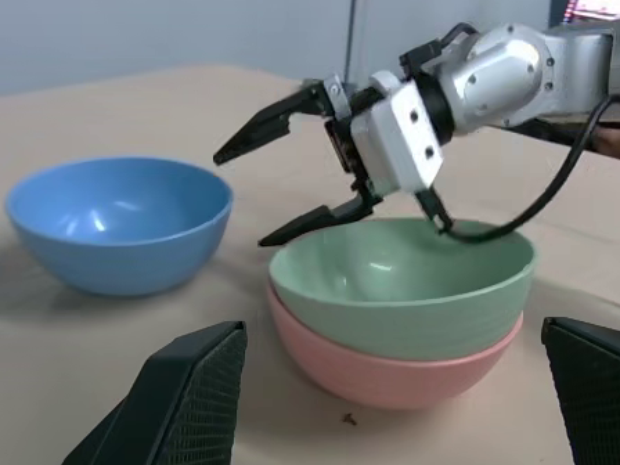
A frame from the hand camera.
### teleop here, will the blue bowl fit between the pads at 2 inches open? (Y/N)
N

### So how far away from us is the blue bowl in this picture?
15.7 inches

